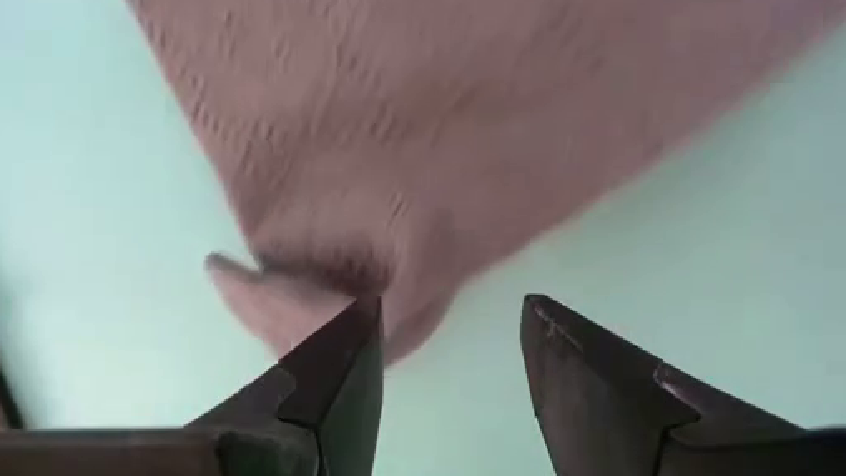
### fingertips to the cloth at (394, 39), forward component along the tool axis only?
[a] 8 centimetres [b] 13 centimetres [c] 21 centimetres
a

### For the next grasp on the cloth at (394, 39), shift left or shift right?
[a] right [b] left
b

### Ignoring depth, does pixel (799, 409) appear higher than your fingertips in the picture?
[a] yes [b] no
b

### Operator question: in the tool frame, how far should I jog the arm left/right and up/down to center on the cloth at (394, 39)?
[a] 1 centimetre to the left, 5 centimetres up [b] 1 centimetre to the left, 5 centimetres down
a

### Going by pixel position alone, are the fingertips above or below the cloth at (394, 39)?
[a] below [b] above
a

